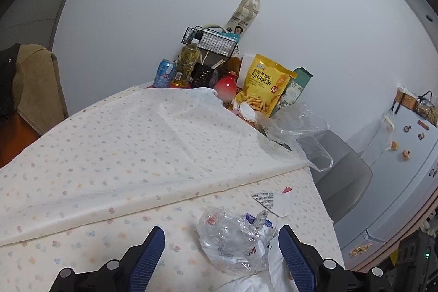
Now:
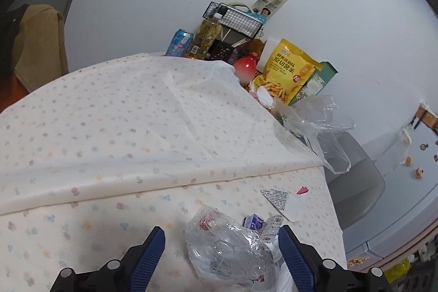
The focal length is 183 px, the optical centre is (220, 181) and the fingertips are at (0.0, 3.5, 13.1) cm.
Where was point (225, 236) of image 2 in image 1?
[225, 223]
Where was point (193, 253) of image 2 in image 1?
[205, 244]
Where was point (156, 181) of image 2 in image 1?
[171, 197]
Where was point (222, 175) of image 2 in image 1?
[218, 187]
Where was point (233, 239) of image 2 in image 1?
[230, 224]
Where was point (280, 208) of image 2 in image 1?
[269, 207]
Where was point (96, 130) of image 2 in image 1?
[113, 163]
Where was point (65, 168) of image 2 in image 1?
[95, 195]
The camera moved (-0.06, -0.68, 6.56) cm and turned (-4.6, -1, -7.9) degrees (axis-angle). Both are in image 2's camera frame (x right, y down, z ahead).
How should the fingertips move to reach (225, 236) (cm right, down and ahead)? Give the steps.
In image 1: (225, 223)
Lens distortion: small
Corrected for the turn = (225, 223) rotated by (4.6, 1, 7.9) degrees = (223, 208)
Shift in y = 208 − 236 = -28 px
Pixels from centre = 208 − 181 = 27 px
Depth = (focal length × move down − pixels from centre × move ahead) ÷ shift = (183 × (-0.68) − 27 × 6.56) ÷ (-28) = (-124.44 − 177.12) ÷ (-28) = -301.56 ÷ (-28) = 10.8 cm
Right of the camera ≈ 0.3 cm
Down from the camera ≈ 3.4 cm
Offset = (right, down, depth) − fingertips = (0.3, 3.4, 10.8) − (0.0, 3.5, 13.1) = (0.3, -0.1, -2.3) cm
Between the fingers? yes
